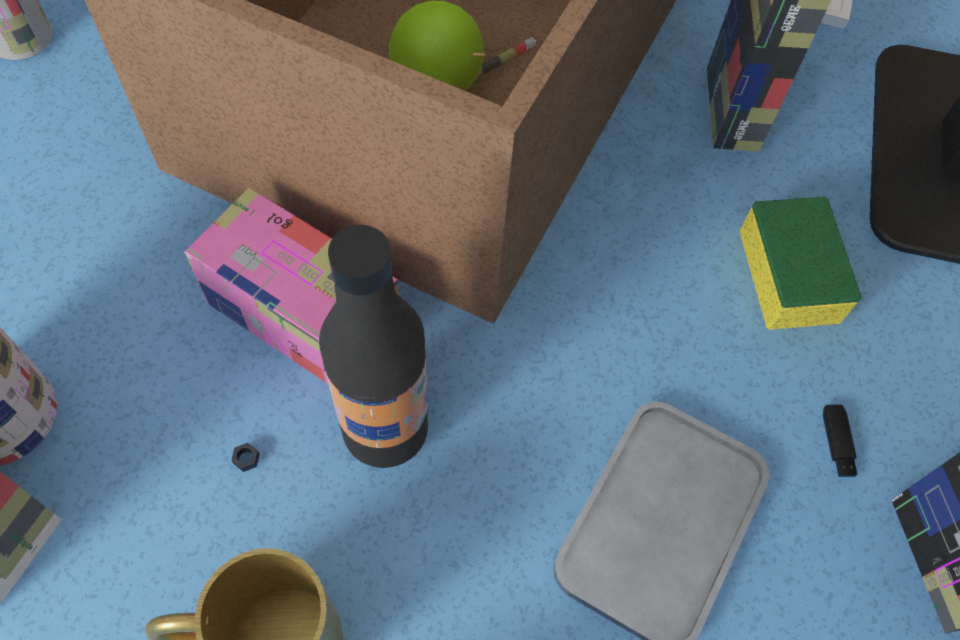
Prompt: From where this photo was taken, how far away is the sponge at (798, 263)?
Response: 67.8 centimetres

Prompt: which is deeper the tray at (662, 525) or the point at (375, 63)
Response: the tray at (662, 525)

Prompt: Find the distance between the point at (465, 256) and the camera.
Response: 62.9 centimetres

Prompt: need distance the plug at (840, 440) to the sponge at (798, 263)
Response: 13.0 centimetres

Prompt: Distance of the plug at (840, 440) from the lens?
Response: 64.9 centimetres

